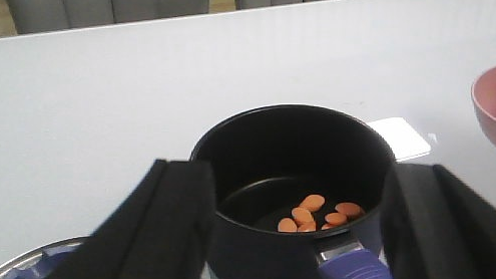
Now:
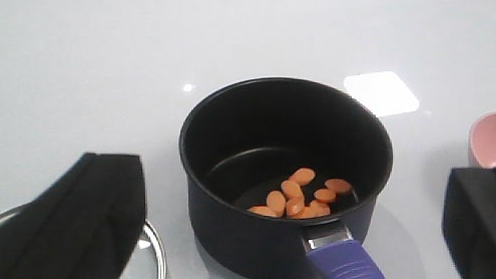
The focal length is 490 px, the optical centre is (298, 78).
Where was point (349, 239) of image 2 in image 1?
[360, 248]
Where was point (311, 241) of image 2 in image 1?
[322, 253]
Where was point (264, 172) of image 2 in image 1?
[274, 200]
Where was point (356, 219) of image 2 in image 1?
[365, 232]
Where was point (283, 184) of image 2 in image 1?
[293, 211]
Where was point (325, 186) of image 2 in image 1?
[335, 210]
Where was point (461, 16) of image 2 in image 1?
[458, 44]
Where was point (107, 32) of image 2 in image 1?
[116, 81]
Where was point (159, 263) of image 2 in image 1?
out of view
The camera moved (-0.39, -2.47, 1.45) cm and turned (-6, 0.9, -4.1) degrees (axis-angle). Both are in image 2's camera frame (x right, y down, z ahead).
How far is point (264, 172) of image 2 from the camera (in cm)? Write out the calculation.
In image 1: (274, 200)
Lens distortion: small
Corrected for the turn = (274, 200) rotated by (6, -0.9, 4.1) degrees = (260, 145)
Parallax in y = 145 - 172 = -27 px
Pixels from centre = 145 - 78 = 67 px
Depth = (focal length × move down - pixels from centre × move ahead) / parallax = (490 × (-2.47) - 67 × 1.45) / (-27) = (-1210.3 - 97.15) / (-27) = -1307.45 / (-27) = 48.4 cm
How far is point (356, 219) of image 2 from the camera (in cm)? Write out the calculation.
In image 1: (365, 232)
Lens distortion: small
Corrected for the turn = (365, 232) rotated by (6, -0.9, 4.1) degrees = (346, 181)
Parallax in y = 181 - 219 = -38 px
Pixels from centre = 181 - 78 = 103 px
Depth = (focal length × move down - pixels from centre × move ahead) / parallax = (490 × (-2.47) - 103 × 1.45) / (-38) = (-1210.3 - 149.35) / (-38) = -1359.65 / (-38) = 35.8 cm
